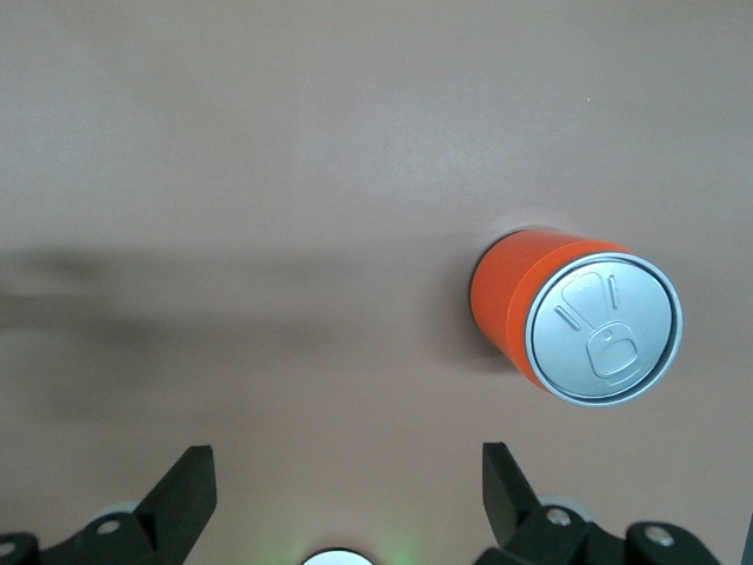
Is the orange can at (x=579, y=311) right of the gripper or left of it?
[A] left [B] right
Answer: B
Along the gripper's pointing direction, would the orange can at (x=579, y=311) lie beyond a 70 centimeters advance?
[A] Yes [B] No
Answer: B
